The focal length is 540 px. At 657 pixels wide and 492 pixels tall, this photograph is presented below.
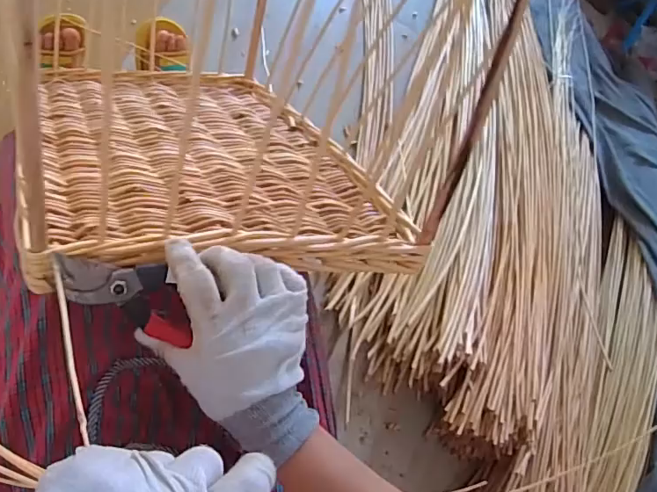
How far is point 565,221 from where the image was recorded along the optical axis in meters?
1.202

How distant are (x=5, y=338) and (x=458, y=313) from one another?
76.0 centimetres

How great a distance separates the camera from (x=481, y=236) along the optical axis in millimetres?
1070

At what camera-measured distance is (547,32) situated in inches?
60.93

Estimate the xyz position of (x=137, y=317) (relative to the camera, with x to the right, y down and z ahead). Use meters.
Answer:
(-0.144, 0.055, 0.391)

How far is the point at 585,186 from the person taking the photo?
4.295 feet

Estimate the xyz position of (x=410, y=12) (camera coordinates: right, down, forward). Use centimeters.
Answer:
(24.2, -59.7, 131.5)

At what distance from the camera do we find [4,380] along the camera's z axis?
0.412 meters

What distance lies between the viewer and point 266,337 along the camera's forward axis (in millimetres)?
379

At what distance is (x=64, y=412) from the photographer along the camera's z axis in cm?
41.1

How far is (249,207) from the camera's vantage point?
0.535m

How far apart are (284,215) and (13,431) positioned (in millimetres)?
331

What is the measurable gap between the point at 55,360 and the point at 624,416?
1.216m

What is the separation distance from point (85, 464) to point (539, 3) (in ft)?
6.162

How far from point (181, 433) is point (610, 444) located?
41.74 inches

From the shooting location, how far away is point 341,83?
3.831 ft

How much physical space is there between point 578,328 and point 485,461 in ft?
1.160

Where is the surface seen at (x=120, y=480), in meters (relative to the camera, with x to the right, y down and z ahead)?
(-0.090, 0.108, 0.218)
